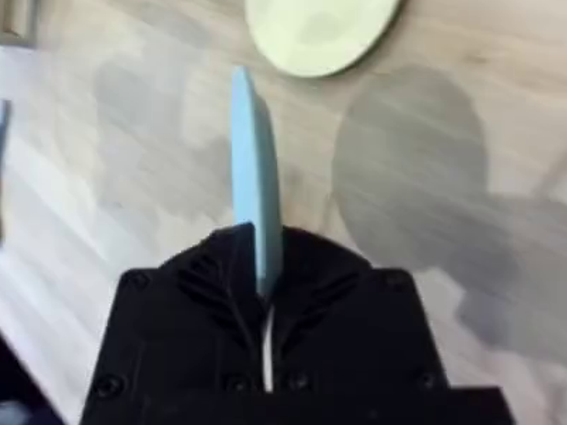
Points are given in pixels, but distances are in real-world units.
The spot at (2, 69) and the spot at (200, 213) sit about 14.9 inches from each other.
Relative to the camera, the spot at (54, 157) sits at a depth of 21.6 inches.
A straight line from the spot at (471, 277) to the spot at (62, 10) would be 18.2 inches long.
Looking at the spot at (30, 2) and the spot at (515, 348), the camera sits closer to the spot at (515, 348).
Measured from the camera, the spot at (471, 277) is 11.3 inches away.
